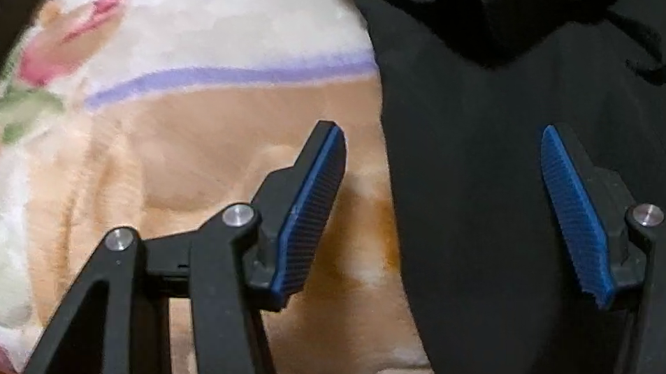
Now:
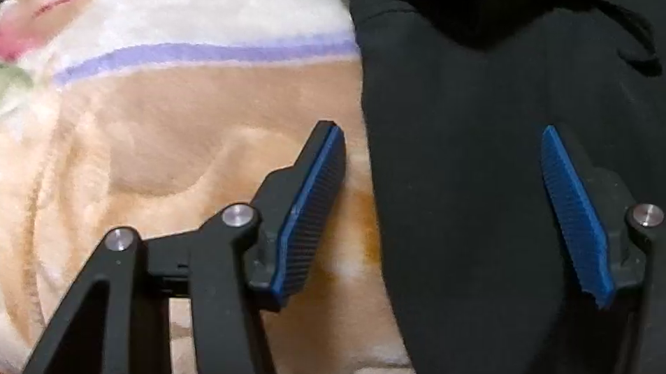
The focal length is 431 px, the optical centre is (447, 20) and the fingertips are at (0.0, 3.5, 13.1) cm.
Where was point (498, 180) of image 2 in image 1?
[511, 189]
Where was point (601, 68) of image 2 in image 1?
[609, 79]
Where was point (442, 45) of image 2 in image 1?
[456, 63]
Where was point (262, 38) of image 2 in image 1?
[285, 60]
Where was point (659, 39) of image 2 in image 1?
out of view
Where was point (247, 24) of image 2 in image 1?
[270, 46]
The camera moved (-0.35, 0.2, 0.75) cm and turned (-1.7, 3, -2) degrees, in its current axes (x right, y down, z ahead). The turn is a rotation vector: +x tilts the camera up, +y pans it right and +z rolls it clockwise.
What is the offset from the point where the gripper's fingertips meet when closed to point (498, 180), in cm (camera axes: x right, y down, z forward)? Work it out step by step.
Match in image 1: (511, 189)
Lens distortion: small
With the camera's turn undone = (511, 189) rotated by (1.7, -3, 2) degrees = (482, 175)
Shift in x = 482 - 498 = -16 px
Pixels from centre = 482 - 447 = 35 px
Depth = (focal length * move right - pixels from centre * move ahead) / shift = (431 * (-0.35) - 35 * 0.75) / (-16) = (-150.85 - 26.25) / (-16) = -177.1 / (-16) = 11.1 cm
Right of the camera: about 1.4 cm
Down from the camera: about 4.4 cm
From the fingertips = (right, down, depth) - fingertips = (1.4, 4.4, 11.1) - (0.0, 3.5, 13.1) = (1.4, 0.9, -2.0) cm
Between the fingers? yes
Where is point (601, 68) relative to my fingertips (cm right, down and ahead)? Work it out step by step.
Match in image 1: (609, 79)
Lens distortion: too large to triangulate
Estimated depth: about 14.4 cm
Right of the camera: about 5.4 cm
Down from the camera: about 1.7 cm
From the fingertips = (right, down, depth) - fingertips = (5.4, 1.7, 14.4) - (0.0, 3.5, 13.1) = (5.4, -1.8, 1.3) cm
Between the fingers? no
